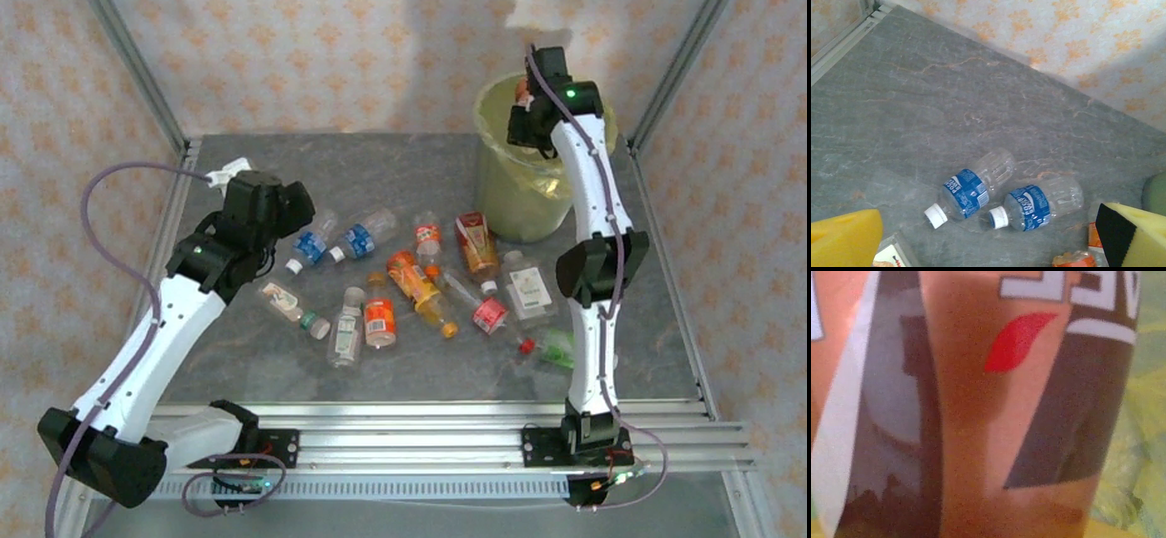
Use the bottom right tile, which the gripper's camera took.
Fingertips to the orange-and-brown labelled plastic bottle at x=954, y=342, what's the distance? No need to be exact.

6 centimetres.

